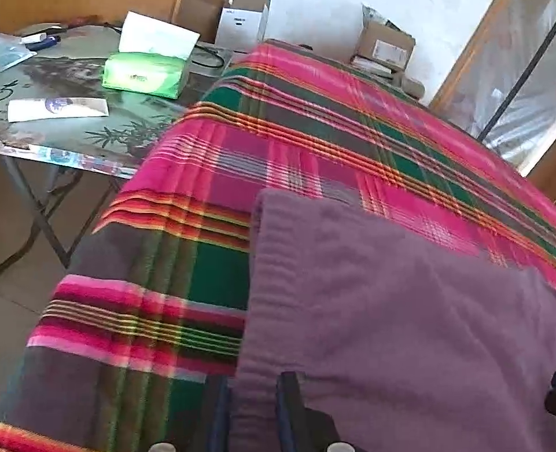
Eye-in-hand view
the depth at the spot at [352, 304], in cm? I'd say 15.8 centimeters.
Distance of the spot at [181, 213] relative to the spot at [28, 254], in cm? roughly 89.7 centimeters
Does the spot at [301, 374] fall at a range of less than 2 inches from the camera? nope
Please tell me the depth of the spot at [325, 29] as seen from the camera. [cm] Roughly 131.0 centimeters from the viewpoint.
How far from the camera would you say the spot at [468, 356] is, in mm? Depth: 163 millimeters.
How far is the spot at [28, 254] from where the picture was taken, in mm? Its depth is about 817 millimeters.
